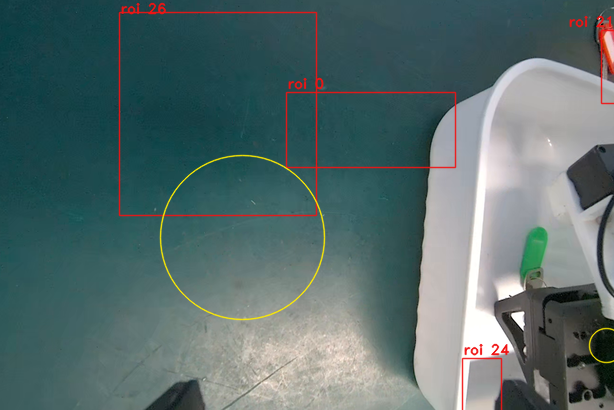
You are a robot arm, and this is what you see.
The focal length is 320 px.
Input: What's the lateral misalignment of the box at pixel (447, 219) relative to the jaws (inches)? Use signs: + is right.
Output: 2.5
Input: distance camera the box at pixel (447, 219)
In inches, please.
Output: 8.0
